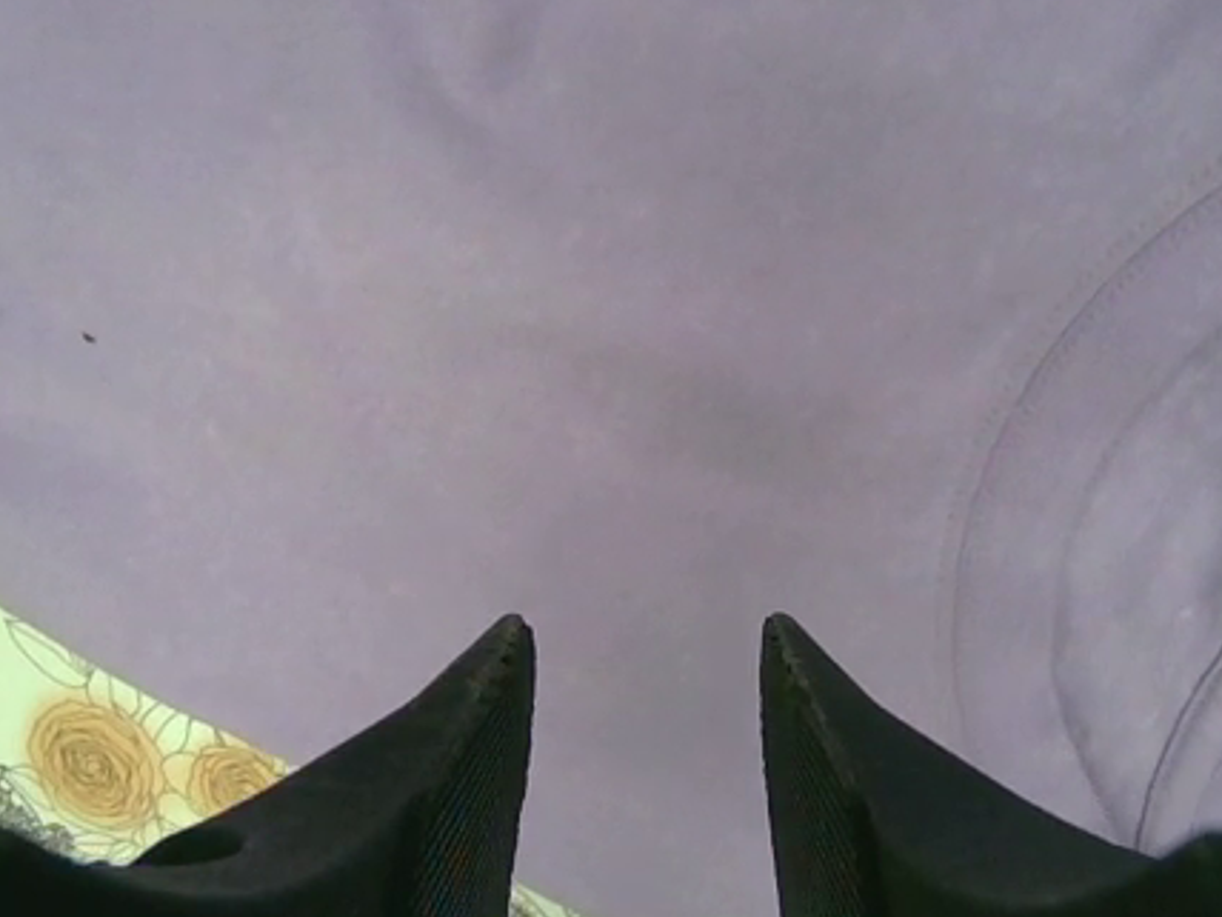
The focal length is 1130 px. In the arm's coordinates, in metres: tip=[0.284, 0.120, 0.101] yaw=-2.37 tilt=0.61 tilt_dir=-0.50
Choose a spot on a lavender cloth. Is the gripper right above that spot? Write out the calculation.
Lavender cloth: at (341, 229)
Going straight down, the gripper lands at: (739, 462)
Gap right in the image: about -0.084 m
Gap up in the image: about 0.047 m
Image right, in the arm's axes = (cos(yaw), sin(yaw)) = (cos(-2.37), sin(-2.37)) = (-0.717, -0.697)
Image up, in the arm's axes = (-sin(yaw), cos(yaw)) = (0.697, -0.717)
Move = gap right * image right + gap up * image up = -0.084 * (-0.717, -0.697) + 0.047 * (0.697, -0.717) = (0.093, 0.025) m
Goal = tip + move = (0.284, 0.120) + (0.093, 0.025) = (0.377, 0.145) m
Distance to move = sqrt(0.093^2 + 0.025^2) = 0.096 m
Lined up (within 0.02 m)? 0.096 >= 0.02, so no
